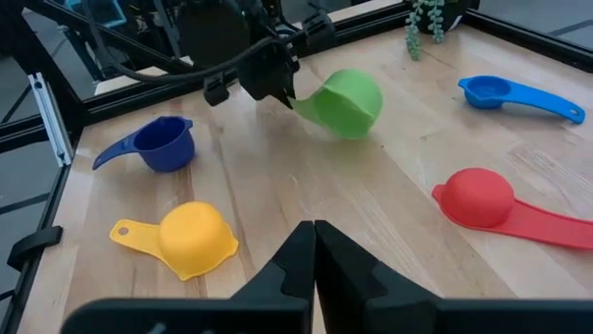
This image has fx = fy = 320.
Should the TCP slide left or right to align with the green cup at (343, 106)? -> Aligning the TCP with the green cup at (343, 106) requires a shift to the right.
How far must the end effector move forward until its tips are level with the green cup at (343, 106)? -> Along where the gripper points, the separation between its tips and the green cup at (343, 106) is 10in.
